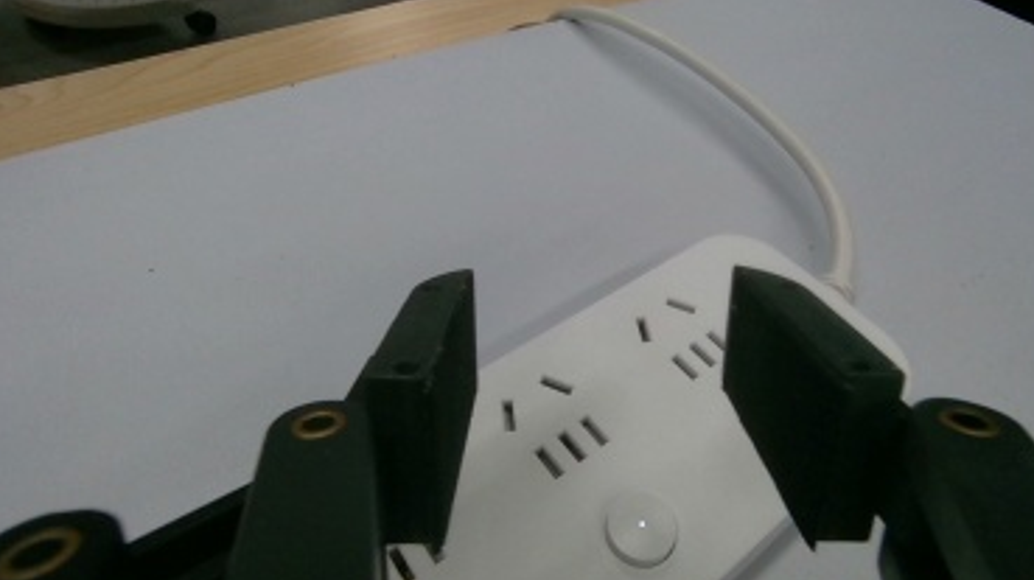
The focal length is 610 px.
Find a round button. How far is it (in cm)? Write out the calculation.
Pixel: (640, 516)
Endpoints: (641, 494), (641, 567)
Span in pixels = 567 − 494 = 73 px
Real span ≈ 1.4 cm
Distance from the camera = focal length × real span / span in pixels = 610 × 1.4 / 73 = 11.7 cm
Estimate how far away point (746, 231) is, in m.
0.223
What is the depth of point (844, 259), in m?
0.188
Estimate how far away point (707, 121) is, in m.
0.267
